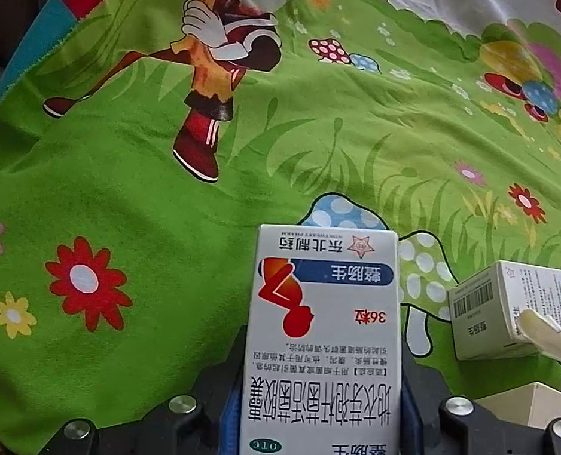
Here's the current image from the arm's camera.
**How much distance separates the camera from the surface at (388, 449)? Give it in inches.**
3.1

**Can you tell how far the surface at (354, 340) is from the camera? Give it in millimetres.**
90

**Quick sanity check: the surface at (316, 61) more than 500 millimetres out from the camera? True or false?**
False.

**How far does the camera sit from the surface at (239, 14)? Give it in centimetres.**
23.4

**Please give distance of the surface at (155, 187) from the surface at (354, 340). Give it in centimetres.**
10.6

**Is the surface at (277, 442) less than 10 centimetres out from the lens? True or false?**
True.

